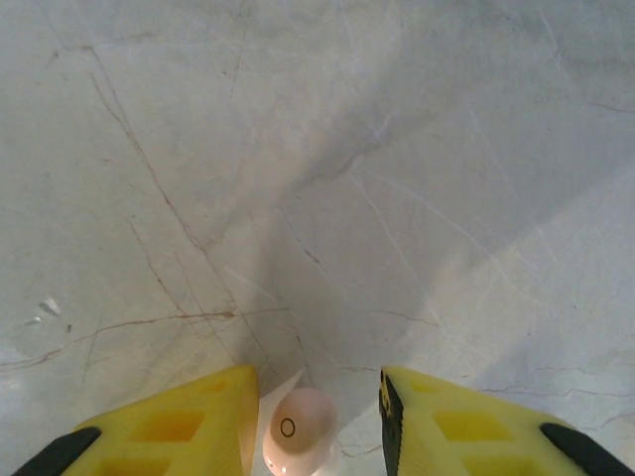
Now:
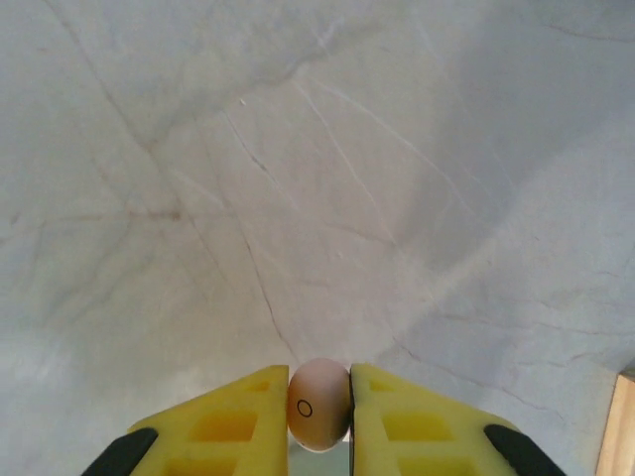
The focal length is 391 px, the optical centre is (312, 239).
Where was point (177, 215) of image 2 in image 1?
[229, 314]
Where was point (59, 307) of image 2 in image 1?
hidden
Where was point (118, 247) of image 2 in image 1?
[170, 349]
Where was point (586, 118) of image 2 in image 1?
[624, 188]
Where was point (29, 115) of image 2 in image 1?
[88, 225]
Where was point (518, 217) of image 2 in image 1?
[557, 288]
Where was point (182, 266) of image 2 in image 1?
[232, 363]
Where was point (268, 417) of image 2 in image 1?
on the gripper
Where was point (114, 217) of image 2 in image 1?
[167, 320]
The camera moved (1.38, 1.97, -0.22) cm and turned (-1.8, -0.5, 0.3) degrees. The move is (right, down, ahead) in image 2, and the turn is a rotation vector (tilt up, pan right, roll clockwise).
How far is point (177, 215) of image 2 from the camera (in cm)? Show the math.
Match in image 1: (229, 314)
Lens distortion: small
Without the rotation = (229, 314) rotated by (1.8, 0.5, -0.3) degrees = (233, 302)
Shift in y = 302 - 215 = 87 px
Pixels from centre = 302 - 239 = 63 px
Depth = (focal length * move down - pixels from centre * move ahead) / shift = (391 * 1.97 - 63 * (-0.22)) / 87 = (770.27 - (-13.86)) / 87 = 784.13 / 87 = 9.0 cm
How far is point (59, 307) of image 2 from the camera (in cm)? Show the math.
Match in image 1: hidden, so can't triangulate
Estimated depth ~ 8.6 cm
